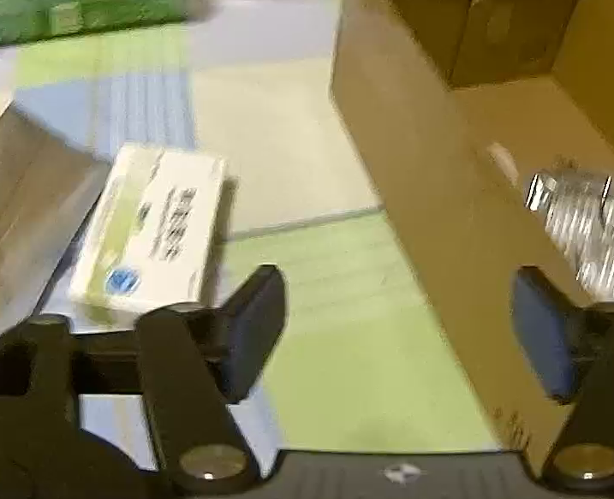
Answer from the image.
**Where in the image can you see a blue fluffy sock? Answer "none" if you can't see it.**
none

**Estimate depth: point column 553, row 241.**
228 mm

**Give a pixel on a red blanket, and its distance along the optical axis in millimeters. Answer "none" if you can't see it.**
none

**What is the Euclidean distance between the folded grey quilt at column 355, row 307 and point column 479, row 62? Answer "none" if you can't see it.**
none

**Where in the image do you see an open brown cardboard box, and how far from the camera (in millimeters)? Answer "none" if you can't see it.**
column 414, row 126, 337 mm

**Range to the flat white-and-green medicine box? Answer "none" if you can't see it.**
355 mm

